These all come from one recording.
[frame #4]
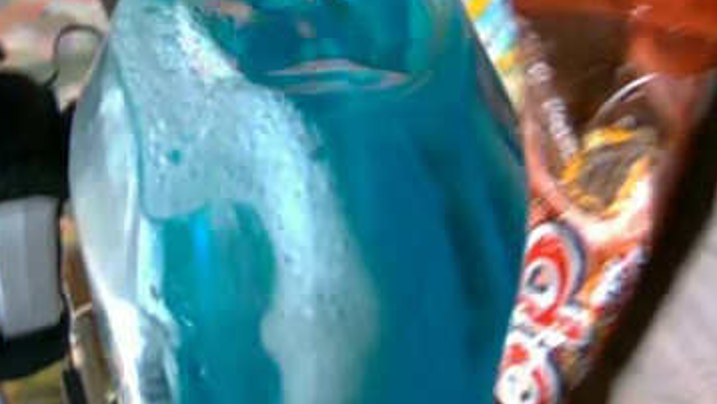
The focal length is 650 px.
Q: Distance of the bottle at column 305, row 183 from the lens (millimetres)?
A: The bottle at column 305, row 183 has a depth from the camera of 68mm.
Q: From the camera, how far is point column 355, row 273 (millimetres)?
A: Looking through the camera, point column 355, row 273 is about 69mm away.
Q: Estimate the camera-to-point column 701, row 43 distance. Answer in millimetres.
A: Point column 701, row 43 has a depth from the camera of 153mm.
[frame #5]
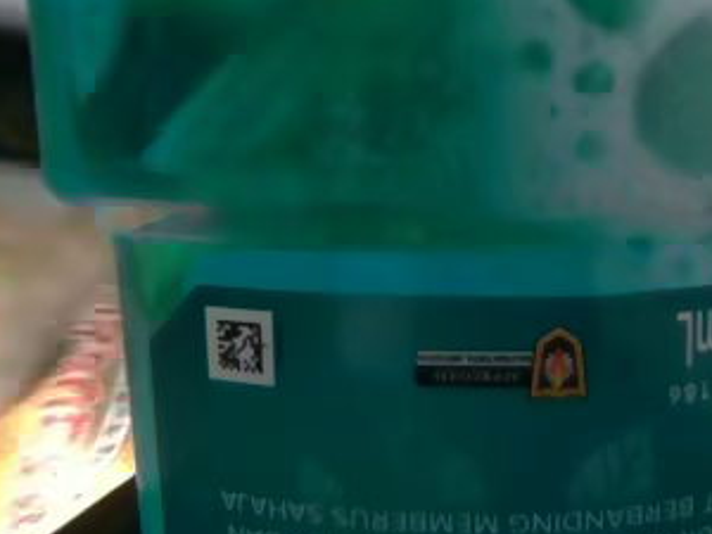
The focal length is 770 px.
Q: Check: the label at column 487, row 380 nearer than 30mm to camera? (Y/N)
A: N
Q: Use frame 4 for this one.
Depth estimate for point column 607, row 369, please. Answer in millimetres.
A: The z-distance from the camera to point column 607, row 369 is 205mm.
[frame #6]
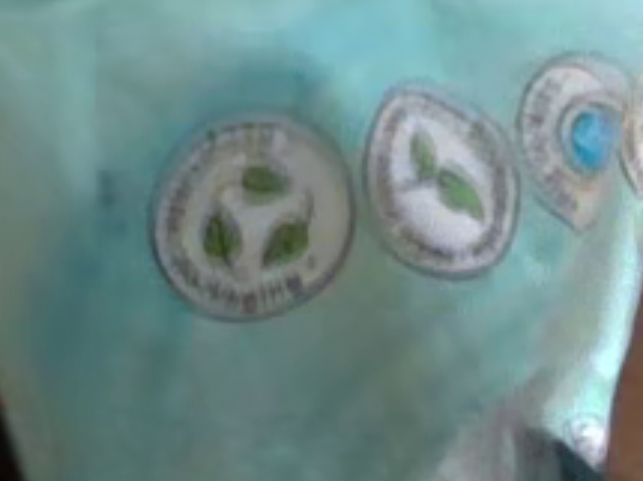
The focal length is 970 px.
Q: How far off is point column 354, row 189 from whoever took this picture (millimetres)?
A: Point column 354, row 189 lies at roughly 82mm from the camera.
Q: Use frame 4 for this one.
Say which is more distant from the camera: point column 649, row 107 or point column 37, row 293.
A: Checking point column 649, row 107 against point column 37, row 293, the farther from the camera turns out to be point column 37, row 293.
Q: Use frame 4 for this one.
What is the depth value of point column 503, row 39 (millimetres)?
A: The range from the camera to point column 503, row 39 is 188mm.
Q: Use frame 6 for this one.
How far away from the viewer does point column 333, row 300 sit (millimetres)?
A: In camera coordinates, point column 333, row 300 has a depth of 81mm.
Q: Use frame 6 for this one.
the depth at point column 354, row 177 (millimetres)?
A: The distance between the lens and point column 354, row 177 is 83mm.
